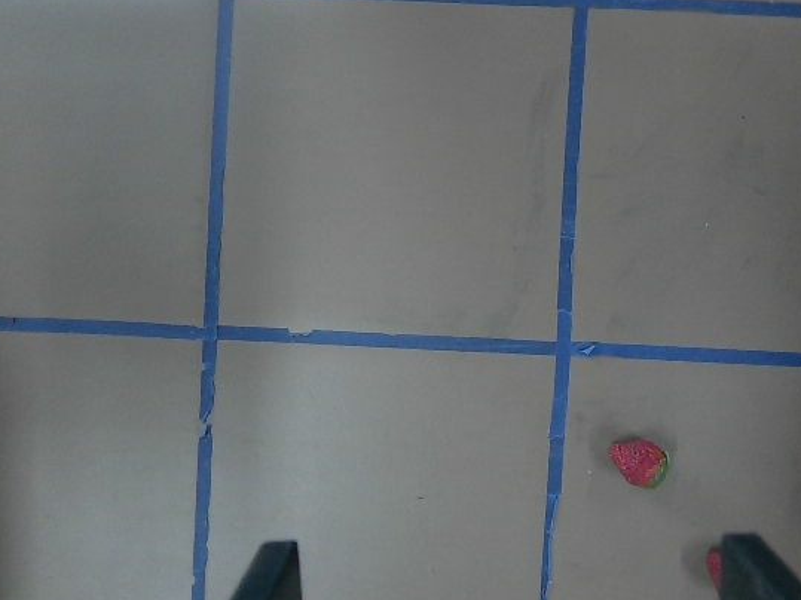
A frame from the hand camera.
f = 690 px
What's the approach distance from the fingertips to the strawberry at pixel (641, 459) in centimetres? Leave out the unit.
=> 28.5
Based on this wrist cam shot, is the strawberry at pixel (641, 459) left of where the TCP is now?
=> No
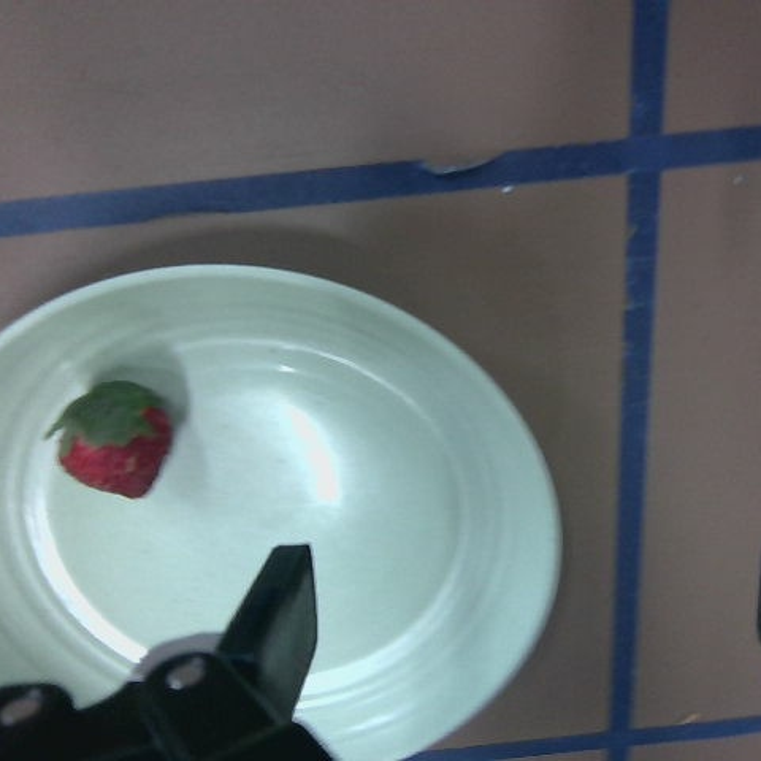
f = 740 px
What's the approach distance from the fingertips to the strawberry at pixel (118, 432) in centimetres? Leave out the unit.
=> 4.9
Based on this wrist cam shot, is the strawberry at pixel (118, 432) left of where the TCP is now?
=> Yes
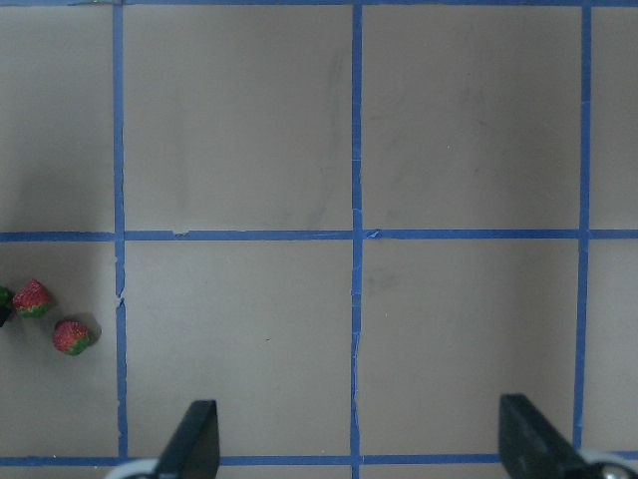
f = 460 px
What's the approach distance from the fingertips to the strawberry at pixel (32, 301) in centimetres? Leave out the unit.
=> 28.3
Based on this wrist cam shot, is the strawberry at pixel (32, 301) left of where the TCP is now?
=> Yes
